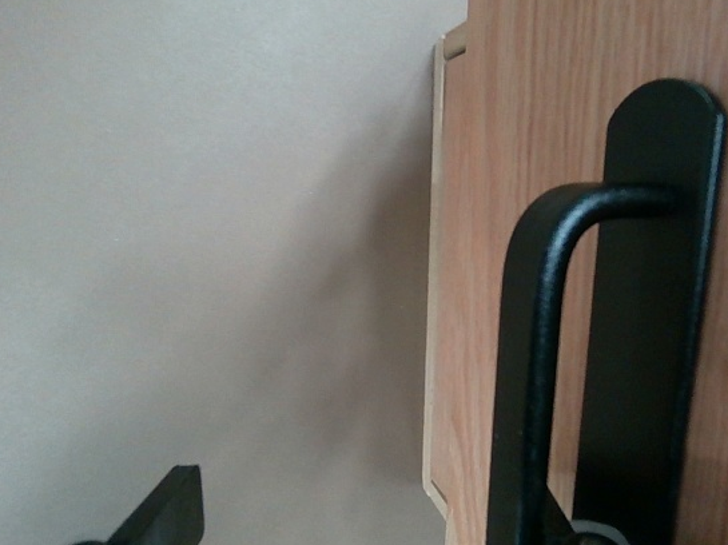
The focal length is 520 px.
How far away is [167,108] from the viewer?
0.311 m

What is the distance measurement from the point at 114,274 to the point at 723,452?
0.317 meters

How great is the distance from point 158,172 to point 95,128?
0.131 ft

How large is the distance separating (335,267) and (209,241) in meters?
0.084

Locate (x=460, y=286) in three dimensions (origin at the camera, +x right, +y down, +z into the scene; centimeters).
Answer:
(4.2, 0.6, 22.3)

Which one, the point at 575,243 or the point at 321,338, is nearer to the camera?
the point at 575,243

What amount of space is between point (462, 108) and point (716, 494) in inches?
6.59

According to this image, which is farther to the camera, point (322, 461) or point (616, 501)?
point (322, 461)

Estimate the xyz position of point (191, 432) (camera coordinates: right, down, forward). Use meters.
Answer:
(-0.116, 0.107, 0.351)

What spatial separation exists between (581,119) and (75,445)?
13.59 inches

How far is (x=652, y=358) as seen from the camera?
11.1cm

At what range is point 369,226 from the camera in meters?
0.357

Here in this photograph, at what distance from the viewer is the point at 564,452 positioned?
0.462ft

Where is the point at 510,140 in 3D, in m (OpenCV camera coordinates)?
(0.051, -0.046, 0.179)

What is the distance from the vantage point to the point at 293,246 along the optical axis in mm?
346

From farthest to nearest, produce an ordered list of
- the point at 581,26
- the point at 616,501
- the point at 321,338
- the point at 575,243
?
the point at 321,338, the point at 581,26, the point at 616,501, the point at 575,243

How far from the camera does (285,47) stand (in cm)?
32.2

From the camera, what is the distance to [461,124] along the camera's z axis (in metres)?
0.219

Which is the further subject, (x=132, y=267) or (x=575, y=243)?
(x=132, y=267)

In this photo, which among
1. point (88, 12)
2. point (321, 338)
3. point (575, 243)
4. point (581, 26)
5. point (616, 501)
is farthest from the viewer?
point (321, 338)

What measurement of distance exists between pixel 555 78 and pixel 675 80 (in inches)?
2.03

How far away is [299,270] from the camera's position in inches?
13.79

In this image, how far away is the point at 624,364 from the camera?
0.118 meters
